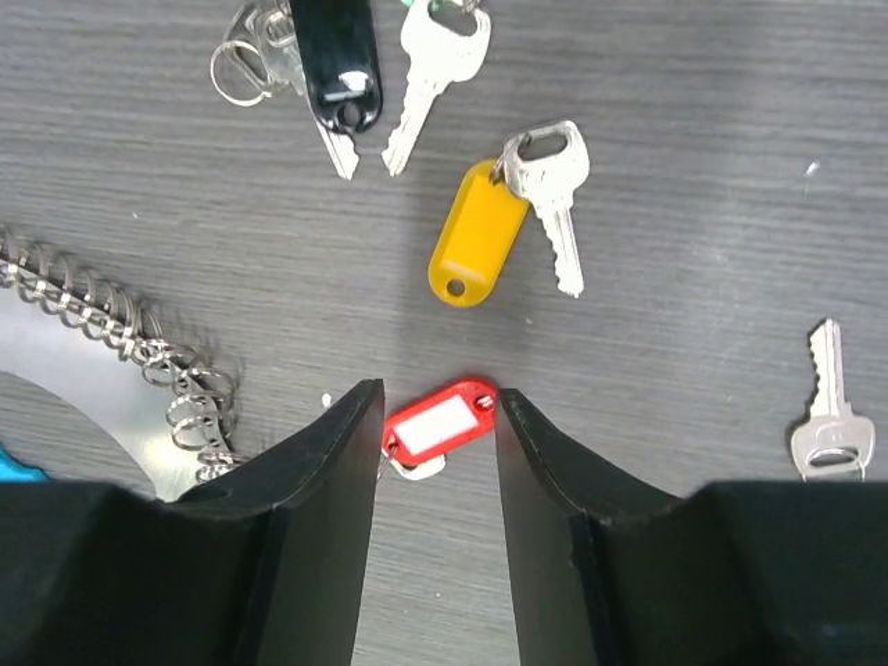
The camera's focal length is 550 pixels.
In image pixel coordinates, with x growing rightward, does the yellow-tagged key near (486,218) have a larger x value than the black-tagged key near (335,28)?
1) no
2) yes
2
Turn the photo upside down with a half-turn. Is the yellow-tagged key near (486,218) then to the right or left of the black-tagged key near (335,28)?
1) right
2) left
2
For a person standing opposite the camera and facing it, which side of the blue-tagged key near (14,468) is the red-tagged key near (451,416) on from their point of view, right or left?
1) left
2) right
1
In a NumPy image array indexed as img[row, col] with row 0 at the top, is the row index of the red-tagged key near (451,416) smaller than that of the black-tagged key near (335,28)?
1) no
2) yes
1
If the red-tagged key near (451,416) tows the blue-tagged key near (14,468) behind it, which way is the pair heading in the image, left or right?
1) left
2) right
2
